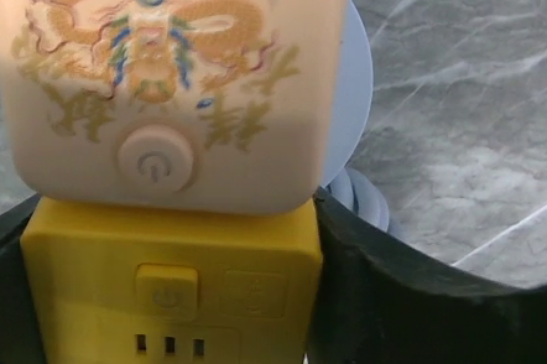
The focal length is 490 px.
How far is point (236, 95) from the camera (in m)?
0.079
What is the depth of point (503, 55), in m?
0.161
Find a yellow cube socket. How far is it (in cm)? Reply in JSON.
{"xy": [172, 320], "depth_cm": 10.0}
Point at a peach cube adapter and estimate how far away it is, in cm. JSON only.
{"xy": [161, 34], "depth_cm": 7.6}
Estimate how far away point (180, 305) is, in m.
0.098
